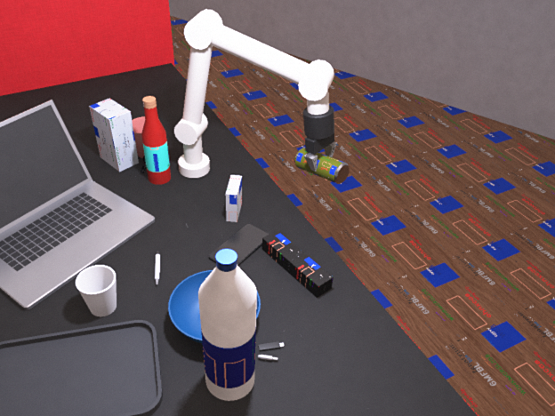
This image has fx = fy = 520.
From the camera's point of view, how much farther is the cup at (97, 284) than the bottle at (229, 328)?
Looks like 27 cm.

Which object has the greater depth, the box at (297, 264) or pixel (62, 150)?
Pixel (62, 150), it's more distant.

Estimate depth: the can at (324, 167).
125 cm, roughly.

Farther one, pixel (8, 156) or pixel (327, 235)?
Pixel (327, 235) sits farther back.

